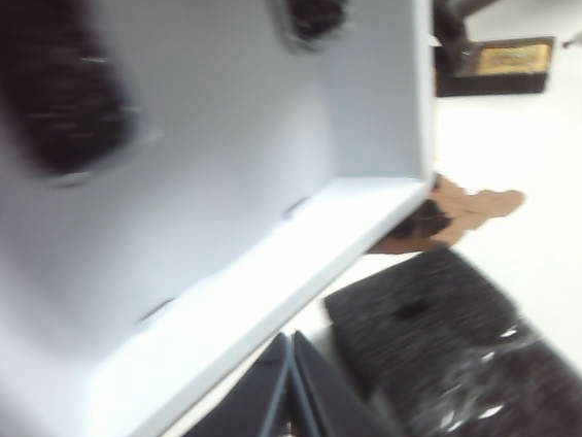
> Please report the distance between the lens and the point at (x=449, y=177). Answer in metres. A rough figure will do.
0.32 metres
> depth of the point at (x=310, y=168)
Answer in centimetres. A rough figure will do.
29 centimetres
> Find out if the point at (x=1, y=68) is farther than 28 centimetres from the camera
No
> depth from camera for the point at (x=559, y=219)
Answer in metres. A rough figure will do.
0.27 metres
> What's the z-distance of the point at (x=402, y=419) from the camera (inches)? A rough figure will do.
6 inches
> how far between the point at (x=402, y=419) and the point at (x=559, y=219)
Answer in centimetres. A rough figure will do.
17 centimetres
